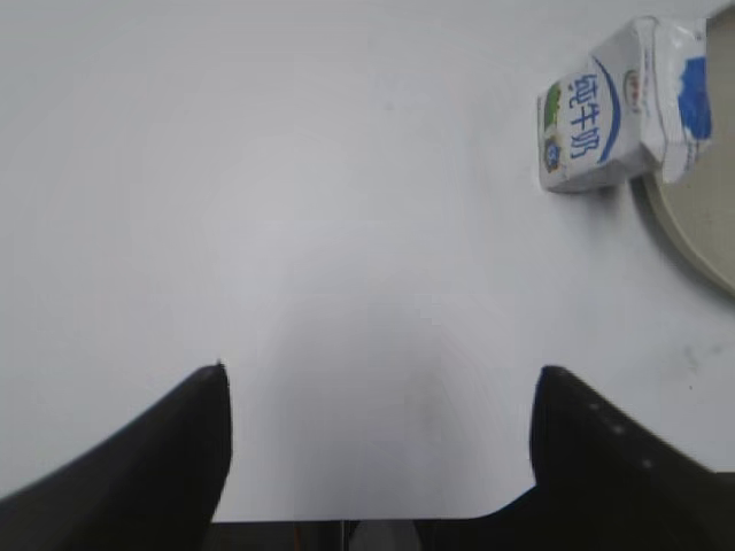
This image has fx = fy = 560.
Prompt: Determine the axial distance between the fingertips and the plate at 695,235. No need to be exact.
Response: 24 cm

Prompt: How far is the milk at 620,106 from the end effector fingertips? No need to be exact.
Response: 23 cm

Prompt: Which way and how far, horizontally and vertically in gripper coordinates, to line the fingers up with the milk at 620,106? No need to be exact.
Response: right: 12 cm, up: 5 cm

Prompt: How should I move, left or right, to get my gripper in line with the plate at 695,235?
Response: right

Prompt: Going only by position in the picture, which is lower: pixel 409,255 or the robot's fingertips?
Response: the robot's fingertips

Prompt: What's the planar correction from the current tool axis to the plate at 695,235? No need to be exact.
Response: right: 20 cm, down: 4 cm

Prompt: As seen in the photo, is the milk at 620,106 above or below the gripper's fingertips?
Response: above

